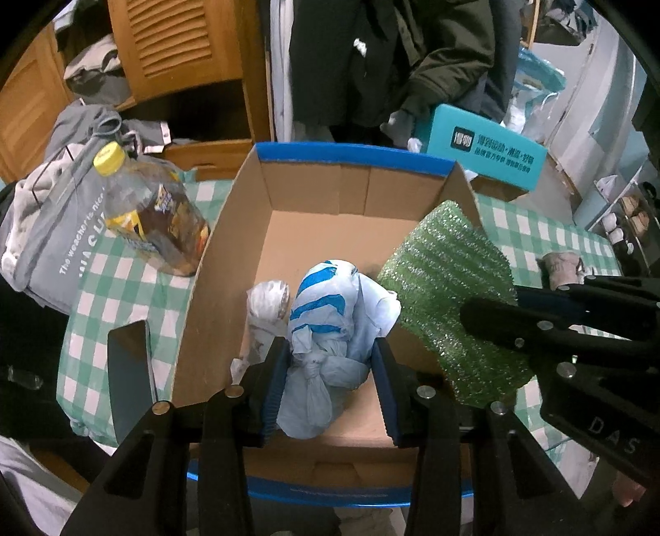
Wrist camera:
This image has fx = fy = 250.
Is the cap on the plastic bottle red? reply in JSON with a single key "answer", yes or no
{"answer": "no"}
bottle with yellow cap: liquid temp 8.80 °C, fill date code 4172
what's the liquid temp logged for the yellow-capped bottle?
8.80 °C
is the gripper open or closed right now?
The gripper is open, with its two fingers apart.
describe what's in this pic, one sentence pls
A black gripper reaches over an open cardboard box holding a knotted white and blue plastic bag, on a green checkered cloth with a bottle, a phone and a sparkly green piece nearby, and clothes hanging behind.
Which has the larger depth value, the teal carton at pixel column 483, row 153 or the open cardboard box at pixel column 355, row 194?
The teal carton.
